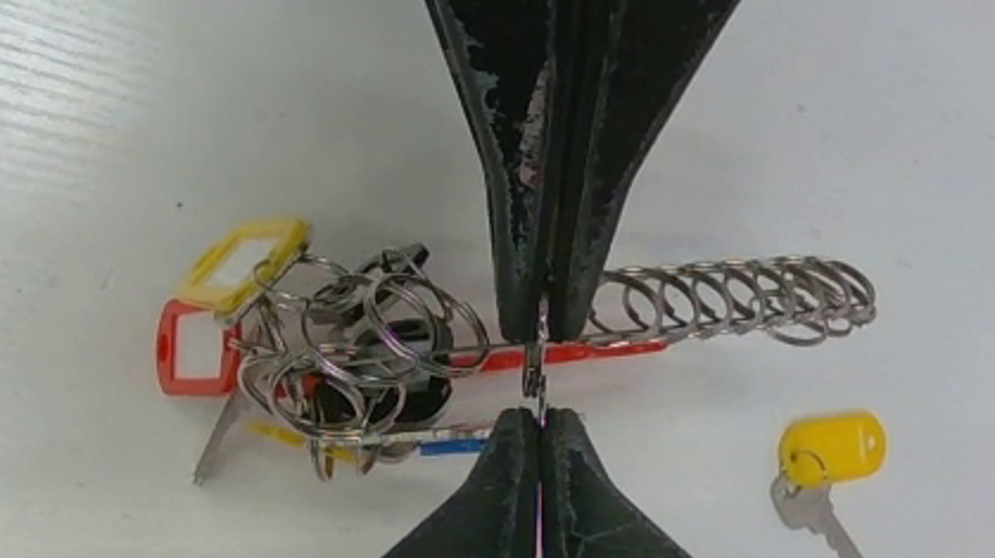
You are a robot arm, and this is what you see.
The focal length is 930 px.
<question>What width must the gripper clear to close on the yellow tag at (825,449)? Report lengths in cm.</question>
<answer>Around 2.1 cm.</answer>
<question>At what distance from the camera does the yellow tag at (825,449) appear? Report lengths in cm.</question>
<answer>Around 31.0 cm.</answer>
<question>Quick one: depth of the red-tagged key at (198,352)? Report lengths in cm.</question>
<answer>Around 20.9 cm.</answer>
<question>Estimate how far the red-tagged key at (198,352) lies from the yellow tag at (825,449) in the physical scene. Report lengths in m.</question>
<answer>Around 0.202 m.</answer>
